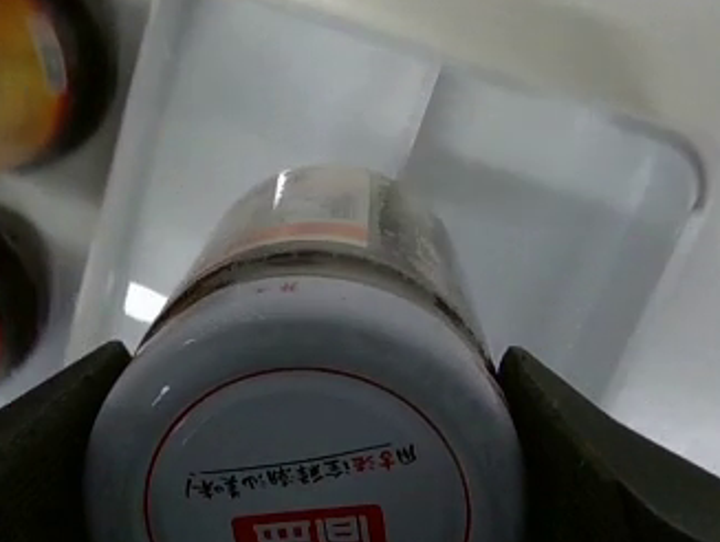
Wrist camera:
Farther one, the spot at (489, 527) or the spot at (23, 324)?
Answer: The spot at (23, 324).
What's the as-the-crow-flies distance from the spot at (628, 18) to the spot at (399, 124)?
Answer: 7.7 centimeters.
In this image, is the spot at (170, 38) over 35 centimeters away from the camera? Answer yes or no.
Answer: No.
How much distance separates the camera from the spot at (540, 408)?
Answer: 11.6 centimeters.
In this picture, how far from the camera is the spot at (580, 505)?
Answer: 9.6 centimeters.
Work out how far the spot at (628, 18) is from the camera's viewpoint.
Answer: 26.5 centimeters.
